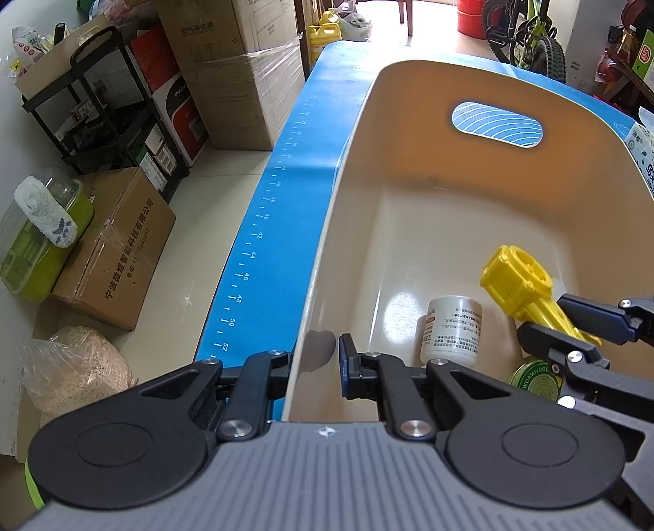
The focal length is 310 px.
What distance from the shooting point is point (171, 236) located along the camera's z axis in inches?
32.06

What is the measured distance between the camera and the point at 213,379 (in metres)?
0.078

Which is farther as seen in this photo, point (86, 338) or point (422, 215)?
point (86, 338)

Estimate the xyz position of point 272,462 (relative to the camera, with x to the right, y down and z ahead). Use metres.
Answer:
(-0.010, 0.036, 0.047)

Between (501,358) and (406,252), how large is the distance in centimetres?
10.8

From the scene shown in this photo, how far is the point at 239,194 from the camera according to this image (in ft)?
2.837

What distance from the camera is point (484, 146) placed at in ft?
0.702

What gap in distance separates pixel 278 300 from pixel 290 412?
0.143 metres

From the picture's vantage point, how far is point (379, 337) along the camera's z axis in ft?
0.658

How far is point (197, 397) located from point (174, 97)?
3.207 ft

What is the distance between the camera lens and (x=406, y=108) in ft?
0.657

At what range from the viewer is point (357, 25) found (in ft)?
3.915

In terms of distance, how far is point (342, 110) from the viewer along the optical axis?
322 millimetres

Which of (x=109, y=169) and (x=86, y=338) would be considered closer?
(x=86, y=338)

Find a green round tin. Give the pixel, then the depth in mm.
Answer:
(536, 378), 138 mm

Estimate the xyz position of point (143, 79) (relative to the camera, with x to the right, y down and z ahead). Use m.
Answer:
(-0.512, -0.517, 0.609)

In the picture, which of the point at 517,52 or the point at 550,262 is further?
the point at 517,52

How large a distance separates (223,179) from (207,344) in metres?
0.812
